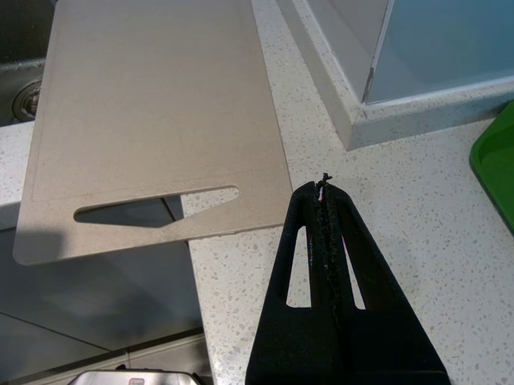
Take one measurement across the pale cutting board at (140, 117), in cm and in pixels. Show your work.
Physical size ≈ 25.2 cm
Opposite edges: (32, 135), (272, 97)
Size in the image = √((272 − 32)² + (135 − 97)²) = 243 px
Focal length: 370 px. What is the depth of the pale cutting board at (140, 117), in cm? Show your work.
Distance from the camera = focal length × physical size ÷ size in the image = 370 × 25.2 ÷ 243 = 38.4 cm
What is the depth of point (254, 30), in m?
0.467
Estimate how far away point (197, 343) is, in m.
1.061
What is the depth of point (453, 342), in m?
0.289
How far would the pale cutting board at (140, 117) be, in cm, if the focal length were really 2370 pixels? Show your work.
Distance from the camera = focal length × physical size ÷ size in the image = 2370 × 25.2 ÷ 243 = 245.8 cm
